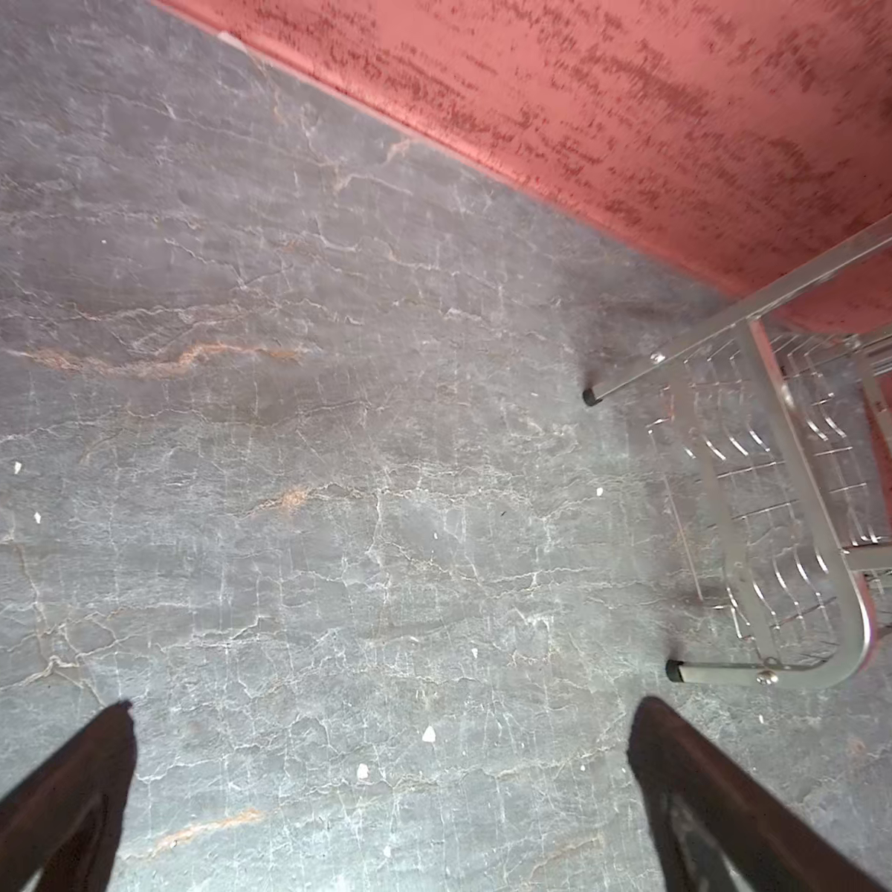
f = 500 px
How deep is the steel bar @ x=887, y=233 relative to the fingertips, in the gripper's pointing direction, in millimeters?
226
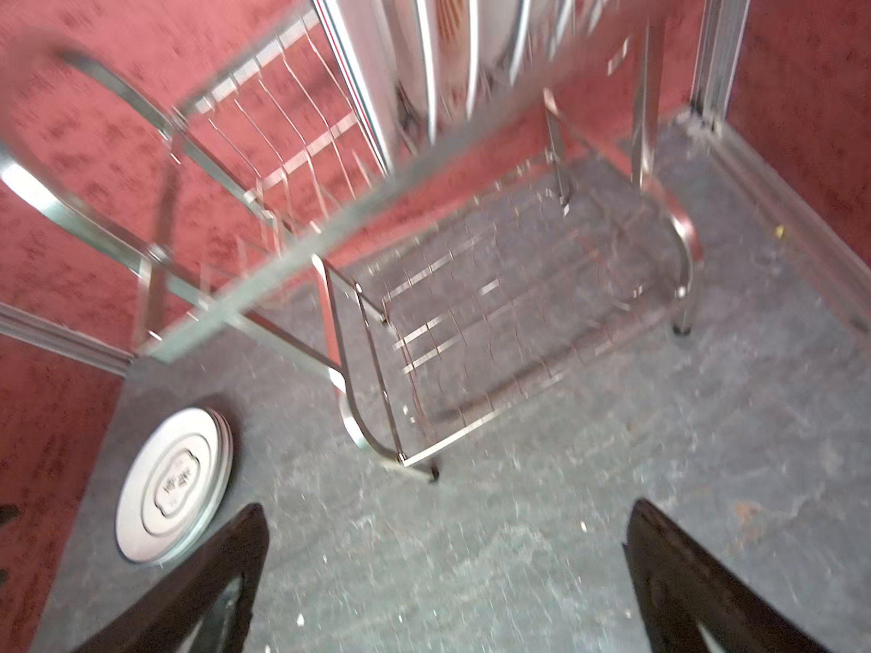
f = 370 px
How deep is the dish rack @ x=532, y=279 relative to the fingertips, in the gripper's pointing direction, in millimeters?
397
